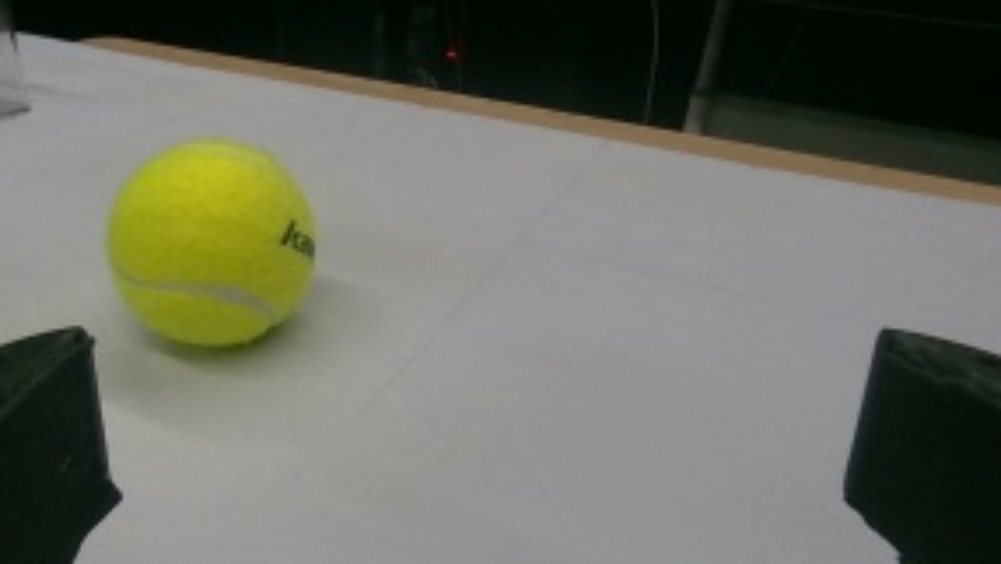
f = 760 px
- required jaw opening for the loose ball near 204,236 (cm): 6.0
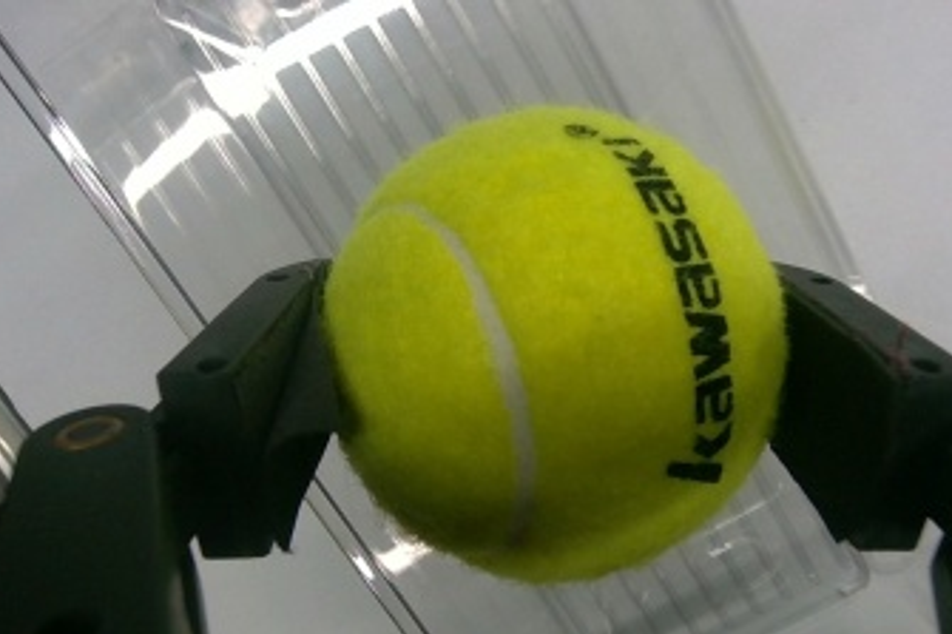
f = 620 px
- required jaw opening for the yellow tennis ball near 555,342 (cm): 5.2
